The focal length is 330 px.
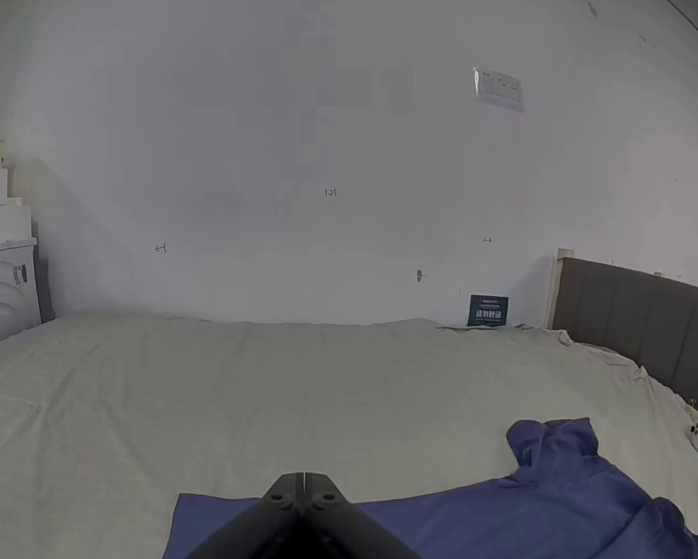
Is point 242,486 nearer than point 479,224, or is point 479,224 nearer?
point 242,486

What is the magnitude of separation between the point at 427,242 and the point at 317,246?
402 mm

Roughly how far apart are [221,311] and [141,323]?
30.5 cm

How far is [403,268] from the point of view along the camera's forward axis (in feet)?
4.00

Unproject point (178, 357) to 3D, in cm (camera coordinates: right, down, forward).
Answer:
(-41.3, 18.2, 71.3)

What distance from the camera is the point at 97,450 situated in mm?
335

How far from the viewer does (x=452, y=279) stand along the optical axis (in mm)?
1240

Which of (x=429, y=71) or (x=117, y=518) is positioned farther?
(x=429, y=71)

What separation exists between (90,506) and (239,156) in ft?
3.70

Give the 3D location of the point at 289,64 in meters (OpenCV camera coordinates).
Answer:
(-0.191, -0.818, 1.079)

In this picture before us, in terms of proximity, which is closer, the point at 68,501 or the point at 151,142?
the point at 68,501

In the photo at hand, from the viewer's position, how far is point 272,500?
79 mm

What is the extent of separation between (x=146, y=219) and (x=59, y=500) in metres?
1.10

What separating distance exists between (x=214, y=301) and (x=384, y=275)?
0.64m

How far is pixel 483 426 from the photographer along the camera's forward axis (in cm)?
50.9

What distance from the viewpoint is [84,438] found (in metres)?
0.35

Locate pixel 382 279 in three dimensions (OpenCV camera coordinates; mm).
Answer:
(124, 0, 1216)

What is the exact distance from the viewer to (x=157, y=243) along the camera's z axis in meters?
1.12

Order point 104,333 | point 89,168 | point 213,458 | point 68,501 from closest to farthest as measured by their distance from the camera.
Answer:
1. point 68,501
2. point 213,458
3. point 104,333
4. point 89,168

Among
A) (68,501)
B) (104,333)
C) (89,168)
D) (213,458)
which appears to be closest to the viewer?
(68,501)

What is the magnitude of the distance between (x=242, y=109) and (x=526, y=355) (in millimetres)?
1238

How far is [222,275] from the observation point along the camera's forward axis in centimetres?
116.0

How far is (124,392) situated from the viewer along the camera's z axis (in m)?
0.51
